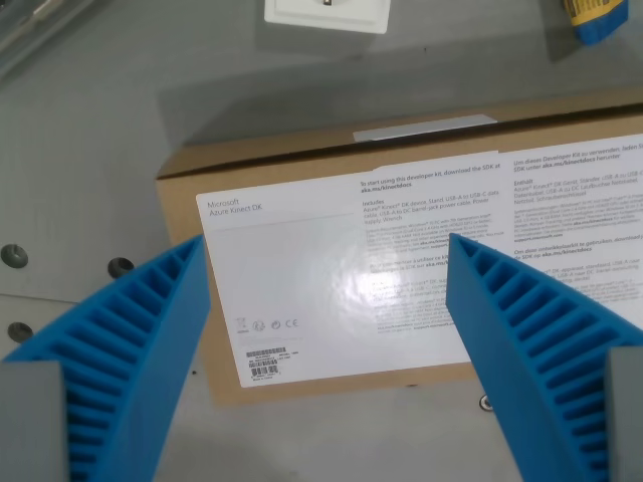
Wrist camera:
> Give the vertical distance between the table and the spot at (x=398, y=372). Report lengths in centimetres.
Its height is 6.5 cm.
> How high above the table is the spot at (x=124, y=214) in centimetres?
It's 0.0 cm up.
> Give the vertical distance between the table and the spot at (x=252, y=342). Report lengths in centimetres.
It's 6.4 cm up.
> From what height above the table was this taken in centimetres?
The camera is at 36.4 cm.
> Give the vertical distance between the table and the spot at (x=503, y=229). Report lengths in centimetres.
Its height is 6.2 cm.
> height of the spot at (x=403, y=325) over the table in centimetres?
It's 6.4 cm up.
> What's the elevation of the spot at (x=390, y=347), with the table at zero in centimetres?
It's 6.4 cm up.
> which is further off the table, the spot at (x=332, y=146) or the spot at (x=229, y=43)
It's the spot at (x=332, y=146).
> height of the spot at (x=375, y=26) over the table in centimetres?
It's 4.7 cm up.
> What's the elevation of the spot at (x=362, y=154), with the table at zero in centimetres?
It's 6.1 cm up.
